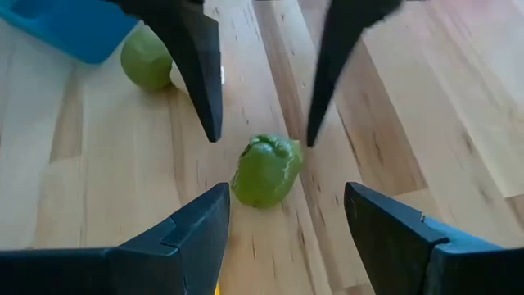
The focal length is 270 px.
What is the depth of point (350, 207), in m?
0.100
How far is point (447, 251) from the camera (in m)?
0.056
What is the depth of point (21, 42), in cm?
29.2
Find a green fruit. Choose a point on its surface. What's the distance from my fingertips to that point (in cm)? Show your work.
Where the fingertips would meet: pixel (292, 193), depth: about 10.9 cm
Green fruit: pixel (272, 156), depth: about 16.8 cm
Forward = object depth - fingertip depth = 16.8 - 10.9 = 5.9 cm
Right of the fingertips: about -0.7 cm
Down from the fingertips: about -1.3 cm
Straight-line distance = sqrt(forward^2 + right^2 + down^2) = sqrt(5.9^2 + (-0.7)^2 + (-1.3)^2) = 6.1 cm
